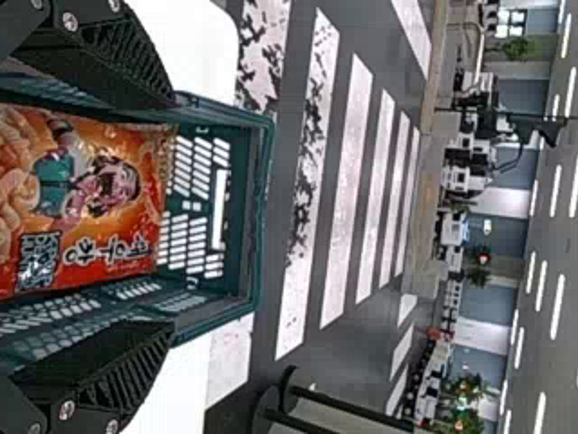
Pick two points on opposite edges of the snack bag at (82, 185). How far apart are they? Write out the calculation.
Physical span ≈ 15.2 cm
Opposite edges: (82, 118), (82, 284)
Span in the image = 284 - 118 = 166 px
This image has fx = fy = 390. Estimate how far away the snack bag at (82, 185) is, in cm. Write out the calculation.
Depth = focal length * physical span / span in the image = 390 * 15.2 / 166 = 35.7 cm
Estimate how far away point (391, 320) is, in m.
6.075
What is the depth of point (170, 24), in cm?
48.7
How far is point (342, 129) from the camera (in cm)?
307.1
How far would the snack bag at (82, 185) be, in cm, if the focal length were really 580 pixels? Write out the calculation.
Depth = focal length * physical span / span in the image = 580 * 15.2 / 166 = 53.1 cm
